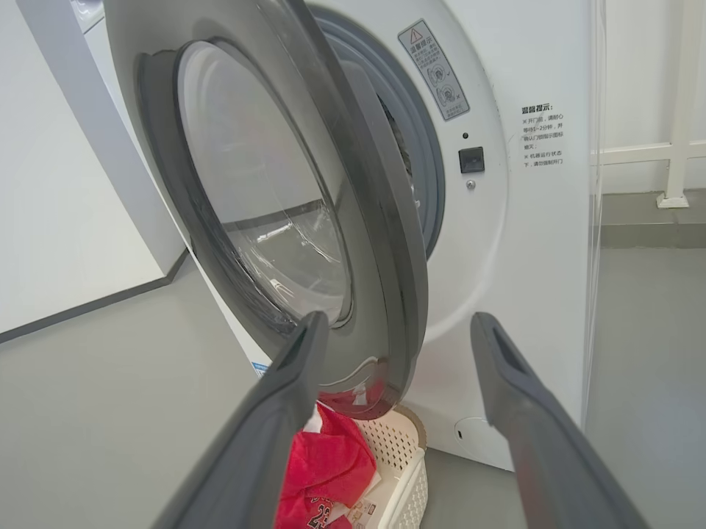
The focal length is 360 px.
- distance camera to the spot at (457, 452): 47.8 cm
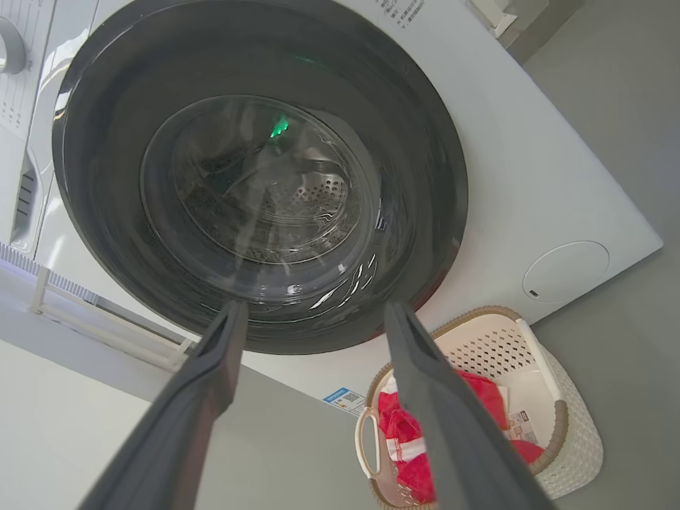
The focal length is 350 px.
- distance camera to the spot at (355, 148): 33.5 cm
